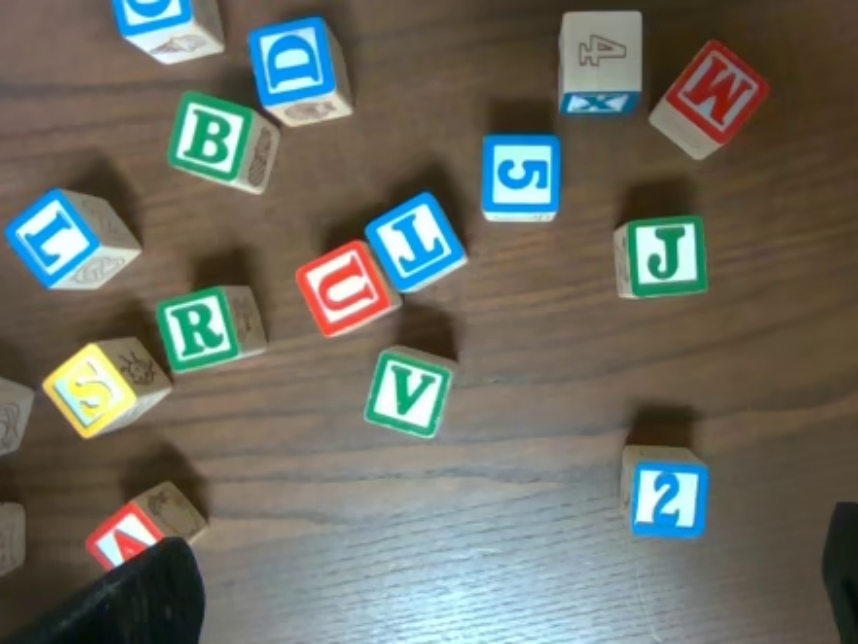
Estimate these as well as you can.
I want to add a text label beside the blue-faced cube at (172,28) on its side facing the gripper. Should it go to the right or left of the blue-faced cube at (172,28)?
Right.
From the camera's view, to sweep the yellow block at (90,390) away from the gripper, do you sweep to the left?
Yes.
